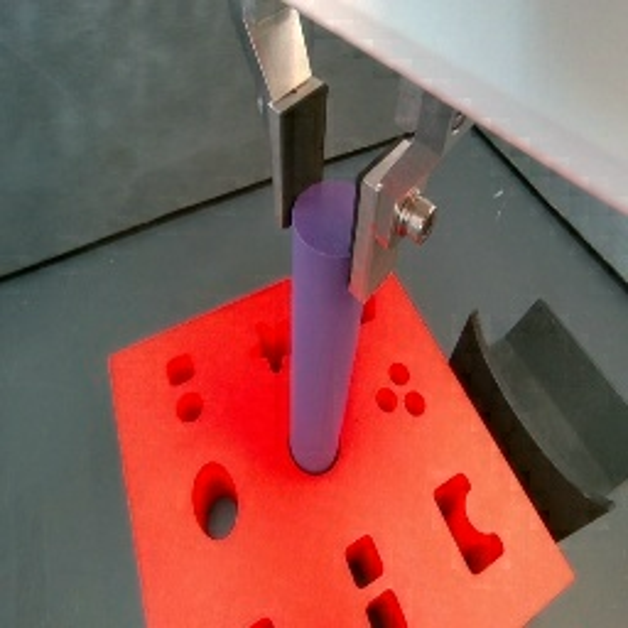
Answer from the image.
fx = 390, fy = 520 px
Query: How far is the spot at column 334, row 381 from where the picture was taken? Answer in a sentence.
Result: The camera is separated from the spot at column 334, row 381 by 7.2 inches.
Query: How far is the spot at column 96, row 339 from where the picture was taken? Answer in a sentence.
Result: The camera is separated from the spot at column 96, row 339 by 13.6 inches.
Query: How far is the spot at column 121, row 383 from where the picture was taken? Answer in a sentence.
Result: The camera is separated from the spot at column 121, row 383 by 10.6 inches.
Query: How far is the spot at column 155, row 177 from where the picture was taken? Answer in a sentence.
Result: The camera is separated from the spot at column 155, row 177 by 16.2 inches.
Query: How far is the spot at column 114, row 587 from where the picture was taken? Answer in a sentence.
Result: The camera is separated from the spot at column 114, row 587 by 10.0 inches.
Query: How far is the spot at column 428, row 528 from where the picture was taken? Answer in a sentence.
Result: The camera is separated from the spot at column 428, row 528 by 9.1 inches.
